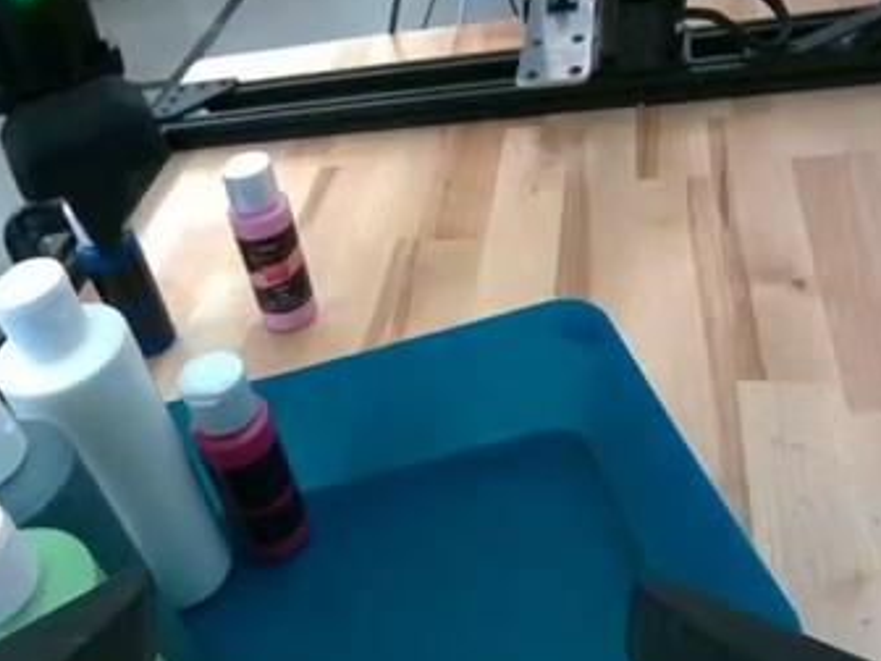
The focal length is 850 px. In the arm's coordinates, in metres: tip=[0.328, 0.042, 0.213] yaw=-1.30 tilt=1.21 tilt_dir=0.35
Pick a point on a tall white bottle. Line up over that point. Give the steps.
Tall white bottle: at (114, 441)
Spot straight below the gripper: below the image
Gap right in the image ≈ -0.102 m
Gap up in the image ≈ 0.161 m
Image right, in the arm's axes = (cos(yaw), sin(yaw)) = (cos(-1.30), sin(-1.30)) = (0.267, -0.964)
Image up, in the arm's axes = (-sin(yaw), cos(yaw)) = (0.964, 0.267)
Move = gap right × image right + gap up × image up = -0.102 × (0.267, -0.964) + 0.161 × (0.964, 0.267) = (0.128, 0.141) m
New position = tip + move = (0.328, 0.042) + (0.128, 0.141) = (0.456, 0.183) m
Length of the move = √(0.128² + 0.141²) = 0.190 m
Lined up before the move (within 0.02 m)? 0.190 ≥ 0.02, so no
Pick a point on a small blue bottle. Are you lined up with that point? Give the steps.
Small blue bottle: at (116, 279)
Spot straight below the gripper: below the image
Gap right in the image ≈ -0.151 m
Gap up in the image ≈ 0.354 m
Image right, in the arm's axes = (cos(yaw), sin(yaw)) = (cos(-1.30), sin(-1.30)) = (0.267, -0.964)
Image up, in the arm's axes = (-sin(yaw), cos(yaw)) = (0.964, 0.267)
Move = gap right × image right + gap up × image up = -0.151 × (0.267, -0.964) + 0.354 × (0.964, 0.267) = (0.301, 0.240) m
New position = tip + move = (0.328, 0.042) + (0.301, 0.240) = (0.629, 0.282) m
Length of the move = √(0.301² + 0.240²) = 0.385 m
Lined up (within 0.02 m)? 0.385 ≥ 0.02, so no
